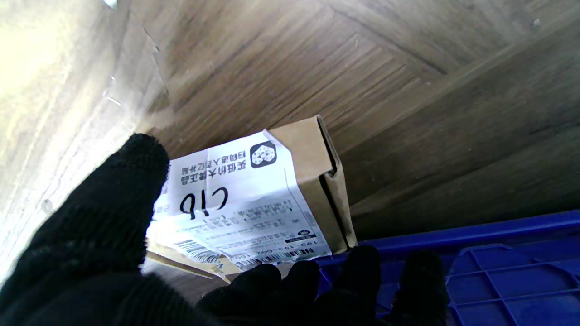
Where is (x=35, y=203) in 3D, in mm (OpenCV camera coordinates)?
(-166, 25, 167)

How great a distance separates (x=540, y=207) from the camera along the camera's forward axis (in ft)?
0.618

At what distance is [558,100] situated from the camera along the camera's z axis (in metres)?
0.121

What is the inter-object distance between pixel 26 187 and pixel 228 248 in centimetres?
13.8

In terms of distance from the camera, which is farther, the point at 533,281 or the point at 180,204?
the point at 533,281

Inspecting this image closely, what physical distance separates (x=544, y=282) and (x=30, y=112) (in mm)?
292

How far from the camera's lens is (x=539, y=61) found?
106 mm

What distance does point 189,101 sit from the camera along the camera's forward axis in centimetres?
11.5

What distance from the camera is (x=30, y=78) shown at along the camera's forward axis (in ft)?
0.343

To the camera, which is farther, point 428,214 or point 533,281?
point 428,214

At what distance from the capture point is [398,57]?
10.3 cm

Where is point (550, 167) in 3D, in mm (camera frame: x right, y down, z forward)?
(175, 0, 156)

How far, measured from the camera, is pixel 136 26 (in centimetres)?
9.2

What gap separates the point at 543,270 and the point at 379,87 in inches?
6.23

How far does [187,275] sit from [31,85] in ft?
0.689

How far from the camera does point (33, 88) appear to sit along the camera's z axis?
0.353 ft

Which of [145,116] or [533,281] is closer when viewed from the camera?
[145,116]

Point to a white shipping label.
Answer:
(240, 203)
